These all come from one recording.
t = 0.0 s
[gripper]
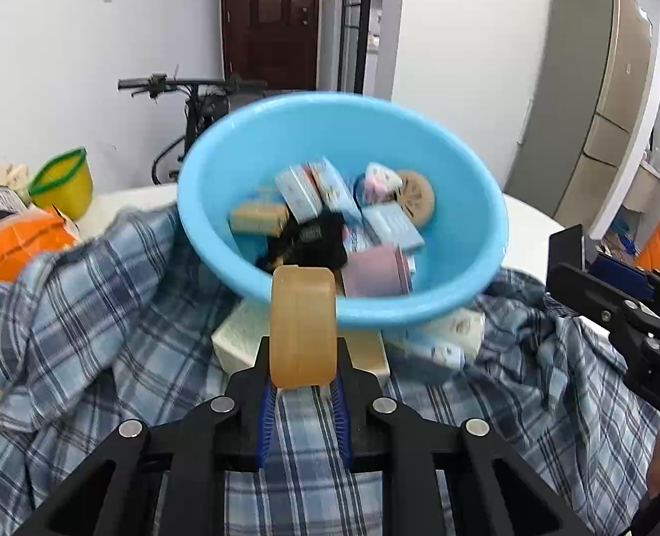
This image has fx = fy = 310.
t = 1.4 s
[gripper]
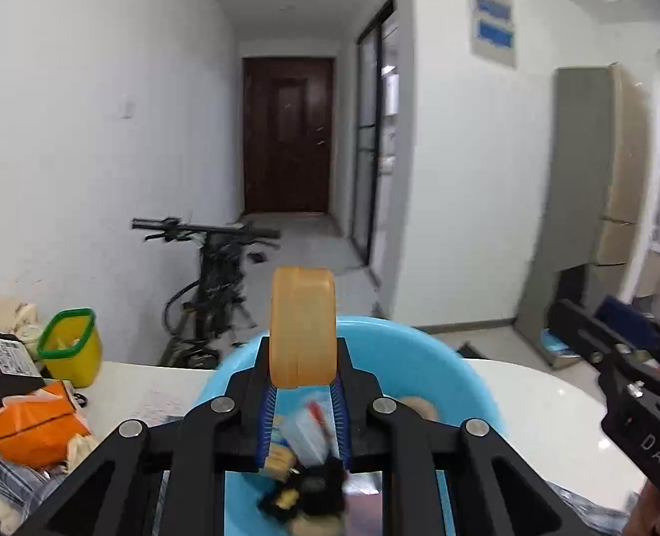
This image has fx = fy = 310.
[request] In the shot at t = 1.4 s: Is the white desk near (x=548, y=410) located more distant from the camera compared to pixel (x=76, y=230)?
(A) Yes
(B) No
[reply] B
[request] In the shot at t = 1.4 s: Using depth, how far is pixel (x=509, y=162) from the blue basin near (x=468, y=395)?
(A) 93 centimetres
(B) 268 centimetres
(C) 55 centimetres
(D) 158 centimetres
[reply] D
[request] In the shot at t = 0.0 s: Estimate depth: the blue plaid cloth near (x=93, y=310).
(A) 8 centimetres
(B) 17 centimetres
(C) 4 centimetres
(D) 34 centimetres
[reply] B
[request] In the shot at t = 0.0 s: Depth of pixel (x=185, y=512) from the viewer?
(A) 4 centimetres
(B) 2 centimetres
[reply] A
